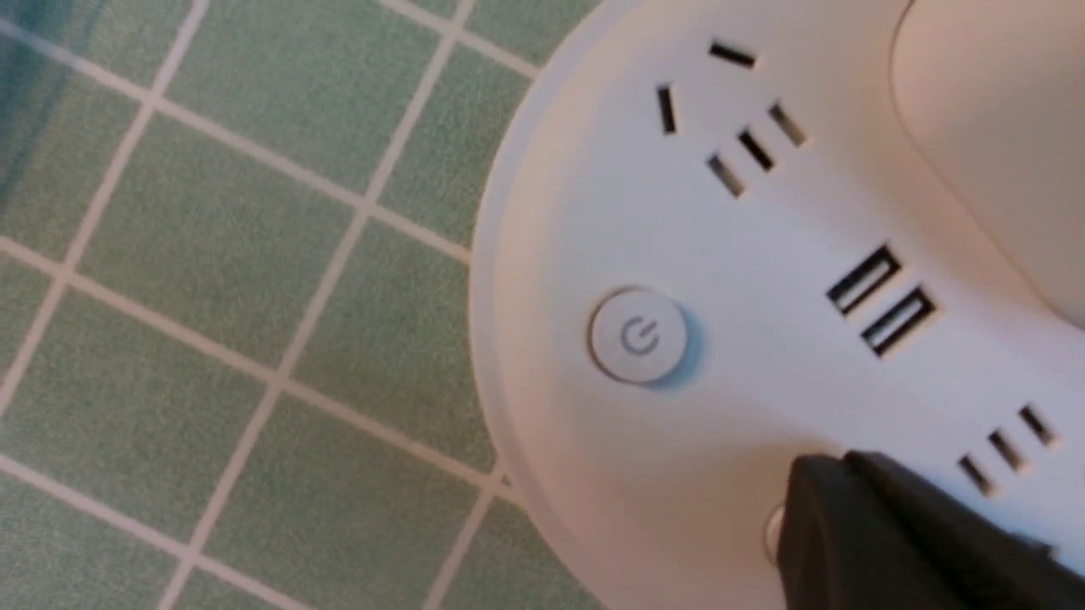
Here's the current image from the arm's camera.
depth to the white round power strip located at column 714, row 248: 0.121 metres
